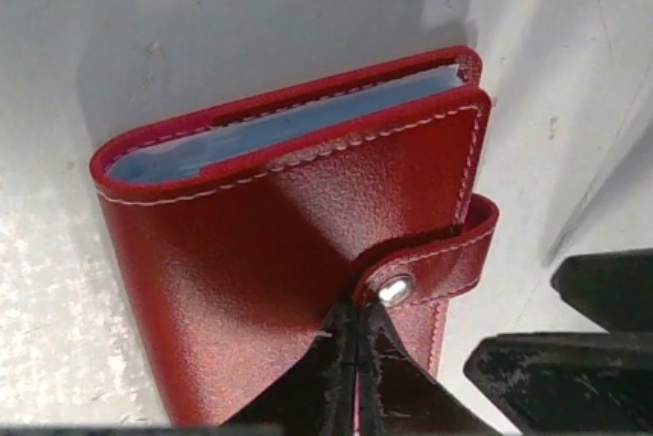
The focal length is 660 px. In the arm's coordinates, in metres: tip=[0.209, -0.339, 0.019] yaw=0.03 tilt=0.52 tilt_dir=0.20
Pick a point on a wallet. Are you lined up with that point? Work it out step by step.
Wallet: at (289, 203)
Going straight down, the gripper lands at: (324, 273)
Error right in the picture ≈ -0.012 m
Error up in the picture ≈ 0.040 m
Picture right, in the arm's axes = (cos(yaw), sin(yaw)) = (cos(0.03), sin(0.03)) = (1.000, 0.030)
Picture up, in the arm's axes = (-sin(yaw), cos(yaw)) = (-0.030, 1.000)
Move = error right * picture right + error up * picture up = -0.012 * (1.000, 0.030) + 0.040 * (-0.030, 1.000) = (-0.013, 0.040) m
New position = tip + move = (0.209, -0.339) + (-0.013, 0.040) = (0.196, -0.299) m
Length of the move = sqrt((-0.013)^2 + 0.040^2) = 0.042 m
Lined up (within 0.02 m)? 0.042 >= 0.02, so no
